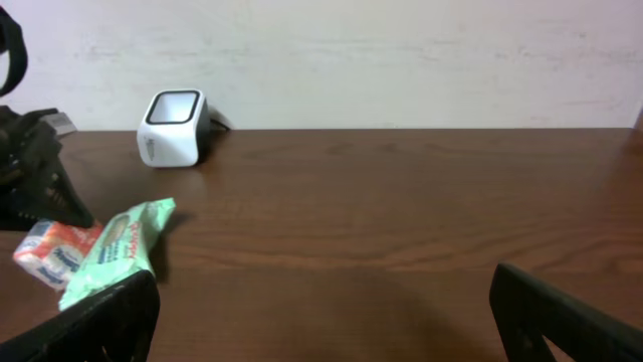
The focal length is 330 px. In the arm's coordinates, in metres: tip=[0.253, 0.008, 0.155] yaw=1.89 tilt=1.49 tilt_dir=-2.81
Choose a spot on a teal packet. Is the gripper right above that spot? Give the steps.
Teal packet: pixel (117, 256)
Going straight down, the gripper lands: below the image
Offset right in the image ≈ -0.183 m
Offset up in the image ≈ 0.147 m
Image right, in the arm's axes = (cos(yaw), sin(yaw)) = (cos(1.89), sin(1.89)) = (-0.314, 0.949)
Image up, in the arm's axes = (-sin(yaw), cos(yaw)) = (-0.949, -0.314)
Move = offset right × image right + offset up × image up = -0.183 × (-0.314, 0.949) + 0.147 × (-0.949, -0.314) = (-0.082, -0.220) m
Target = tip + move = (0.253, 0.008) + (-0.082, -0.220) = (0.171, -0.212) m
Distance to move = √((-0.082)² + (-0.220)²) = 0.235 m
Lined up (within 0.02 m)? 0.235 ≥ 0.02, so no
